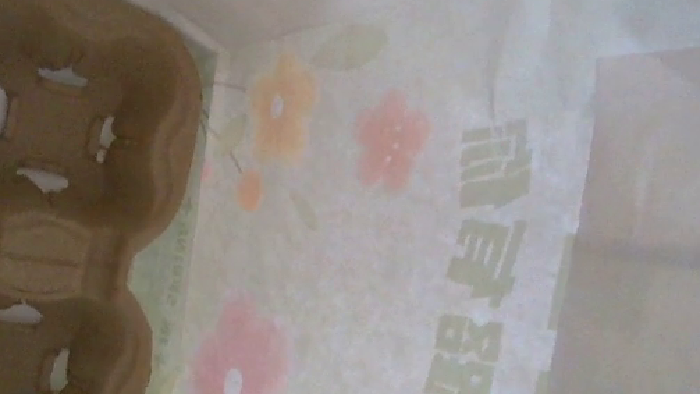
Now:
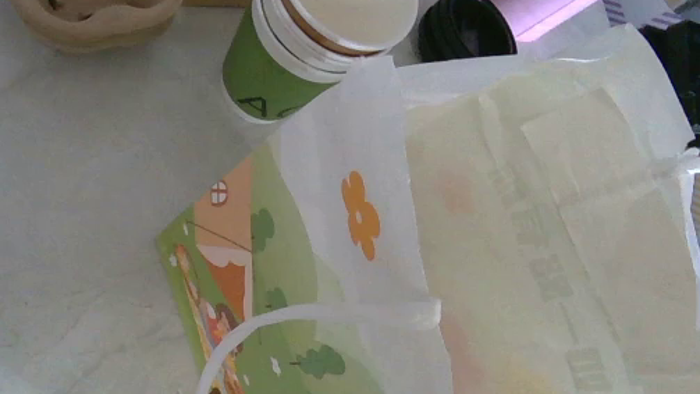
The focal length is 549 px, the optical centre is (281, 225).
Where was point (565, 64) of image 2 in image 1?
moved
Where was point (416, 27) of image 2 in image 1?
out of view
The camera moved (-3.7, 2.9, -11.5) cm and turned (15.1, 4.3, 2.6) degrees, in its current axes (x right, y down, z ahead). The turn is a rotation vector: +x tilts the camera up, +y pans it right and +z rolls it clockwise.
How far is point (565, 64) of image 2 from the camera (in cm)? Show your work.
Same point in image 1: it moved, so can't triangulate
Depth by eye ≈ 21.0 cm
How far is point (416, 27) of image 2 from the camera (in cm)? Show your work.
Same point in image 1: out of view, so can't triangulate
Depth by eye ≈ 51.0 cm
